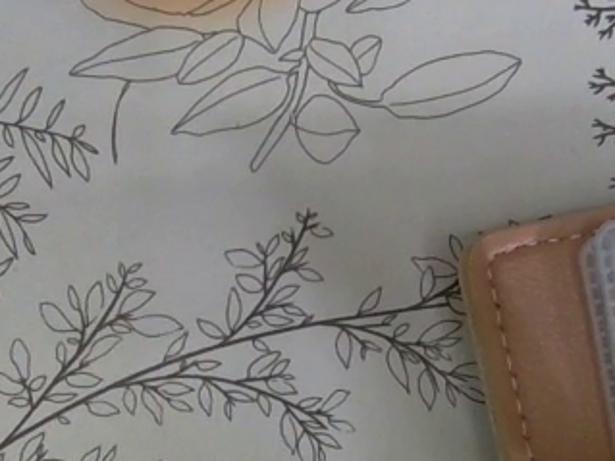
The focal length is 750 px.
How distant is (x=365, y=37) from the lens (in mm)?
110

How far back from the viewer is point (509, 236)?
4.12 inches

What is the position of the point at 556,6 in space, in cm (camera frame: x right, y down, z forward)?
(3.6, -3.2, 11.1)

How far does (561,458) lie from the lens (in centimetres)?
10.2

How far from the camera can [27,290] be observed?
0.347 feet

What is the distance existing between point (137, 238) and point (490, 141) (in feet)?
0.17

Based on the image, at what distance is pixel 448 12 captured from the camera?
4.37 inches

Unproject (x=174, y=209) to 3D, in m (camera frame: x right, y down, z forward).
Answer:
(-0.019, -0.003, 0.107)

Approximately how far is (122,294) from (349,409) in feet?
0.12

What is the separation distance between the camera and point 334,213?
0.353 ft

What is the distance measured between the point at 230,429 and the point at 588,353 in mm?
50

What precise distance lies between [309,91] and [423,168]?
0.02 metres

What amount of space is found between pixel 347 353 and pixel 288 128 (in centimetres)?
3.3

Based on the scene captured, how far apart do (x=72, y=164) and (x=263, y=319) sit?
1.40 inches

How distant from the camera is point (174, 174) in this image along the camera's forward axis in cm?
10.8

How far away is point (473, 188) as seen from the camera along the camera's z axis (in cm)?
10.8

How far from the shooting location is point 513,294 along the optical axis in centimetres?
10.4

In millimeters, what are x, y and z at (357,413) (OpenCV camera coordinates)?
(7, 26, 105)
